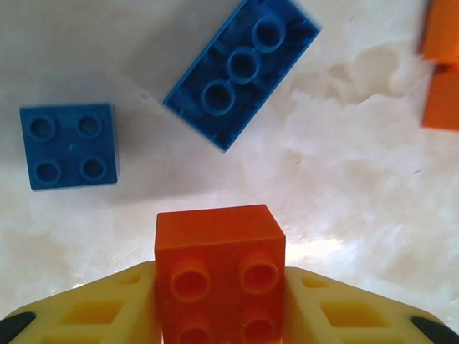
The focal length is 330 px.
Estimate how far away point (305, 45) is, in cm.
13.2
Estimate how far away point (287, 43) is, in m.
0.135
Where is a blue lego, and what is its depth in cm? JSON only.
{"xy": [252, 52], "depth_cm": 13.0}
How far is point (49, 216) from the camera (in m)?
0.143
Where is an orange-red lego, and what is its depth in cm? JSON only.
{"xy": [221, 256], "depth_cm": 8.0}
